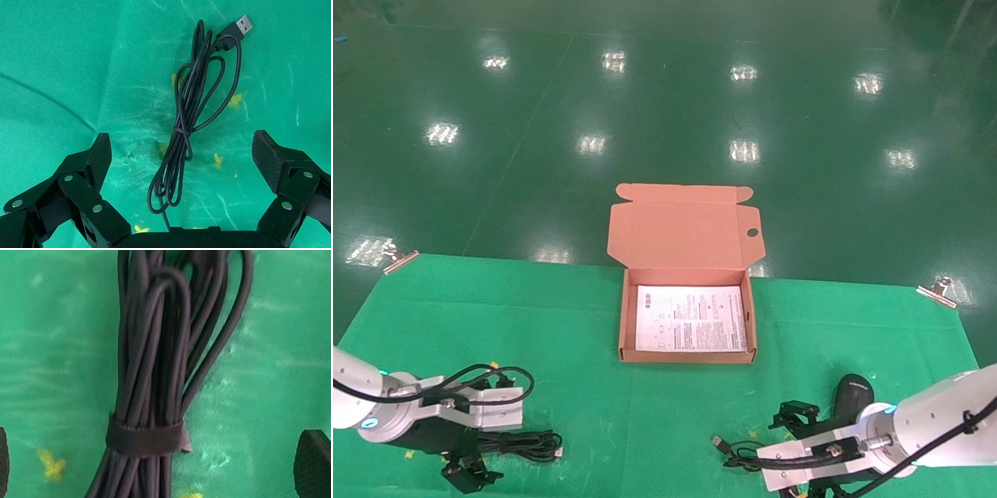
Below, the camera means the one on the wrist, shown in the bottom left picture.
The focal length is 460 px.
**Question:** What is the depth value of the point at 208,410?
**Answer:** Roughly 19.5 cm.

**Question:** 47 cm — is the point at 65,299 closer than that to the camera?
**Answer:** Yes.

**Question:** How far is the point at 277,380 from where the picture was taken?
**Answer:** Estimated at 19.3 cm.

**Question:** the camera and the point at 83,255 less than 30 cm apart?
**Answer:** Yes.

**Question:** Find the distance between the point at 291,257 and the point at 233,313.
**Answer:** approx 3.2 cm

